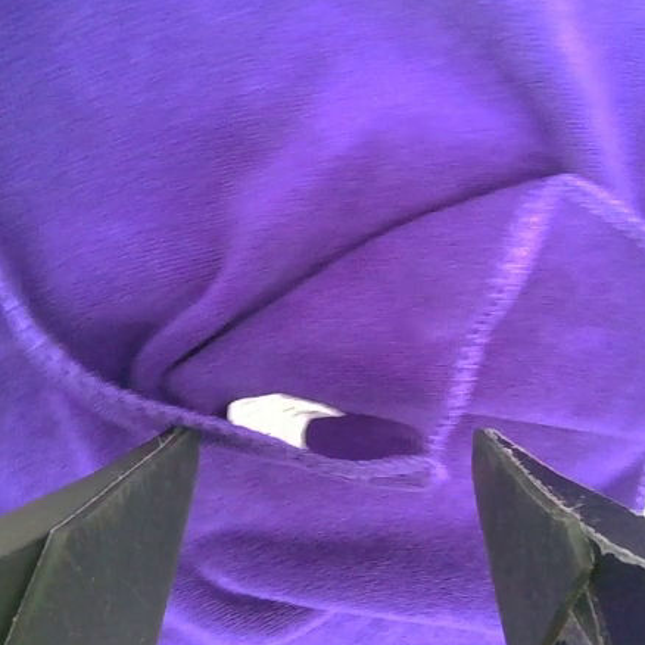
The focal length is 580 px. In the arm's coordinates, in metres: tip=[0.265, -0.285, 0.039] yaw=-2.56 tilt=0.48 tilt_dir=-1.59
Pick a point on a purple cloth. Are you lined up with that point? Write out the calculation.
Purple cloth: at (446, 212)
Where the gripper would land: (318, 411)
Error right in the image: about 0.034 m
Error up in the image: about 0.054 m
Image right, in the arm's axes = (cos(yaw), sin(yaw)) = (cos(-2.56), sin(-2.56)) = (-0.836, -0.549)
Image up, in the arm's axes = (-sin(yaw), cos(yaw)) = (0.549, -0.836)
Move = error right * image right + error up * image up = 0.034 * (-0.836, -0.549) + 0.054 * (0.549, -0.836) = (0.001, -0.064) m
Goal = tip + move = (0.265, -0.285) + (0.001, -0.064) = (0.266, -0.349) m
Distance to move = sqrt(0.001^2 + (-0.064)^2) = 0.064 m
Lined up (within 0.02 m)? 0.064 >= 0.02, so no
